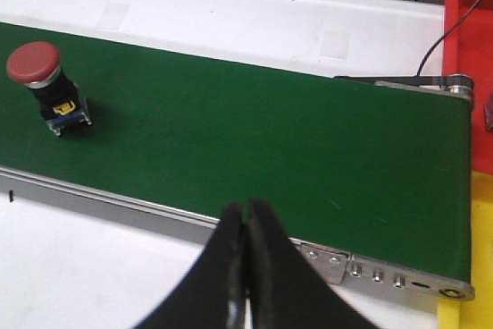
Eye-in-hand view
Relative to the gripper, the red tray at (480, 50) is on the right.
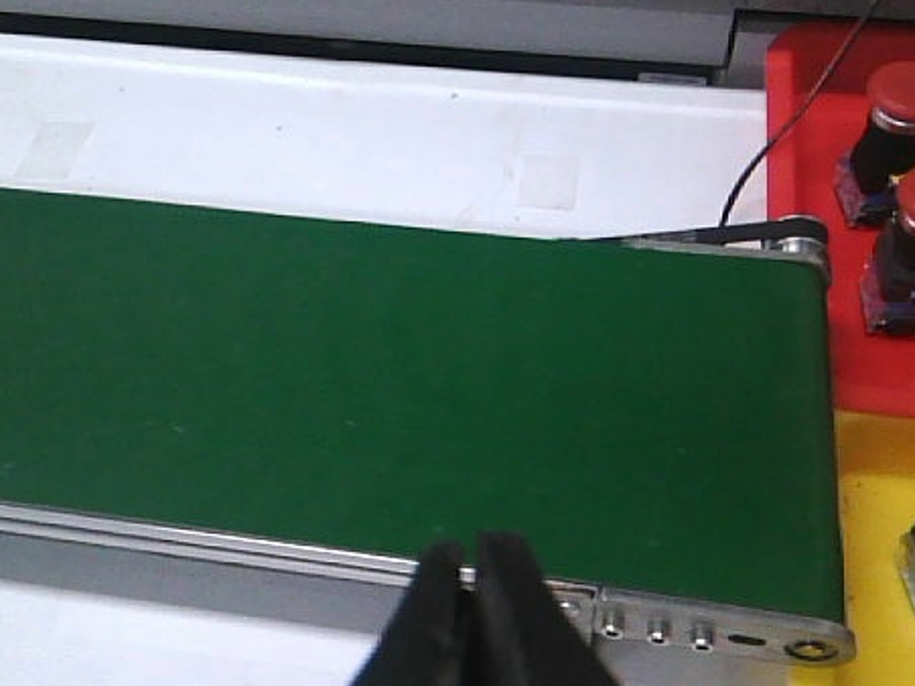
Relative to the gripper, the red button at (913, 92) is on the right.
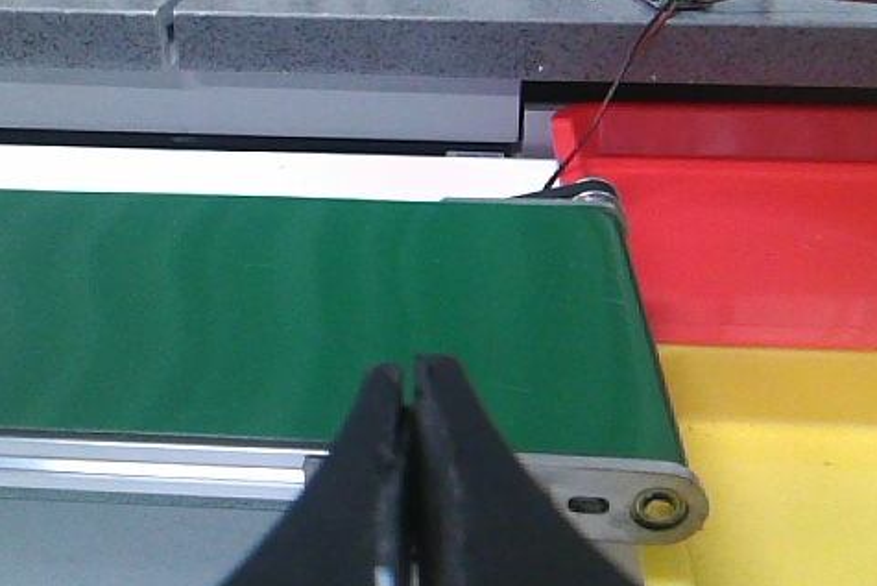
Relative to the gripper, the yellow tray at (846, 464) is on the right.
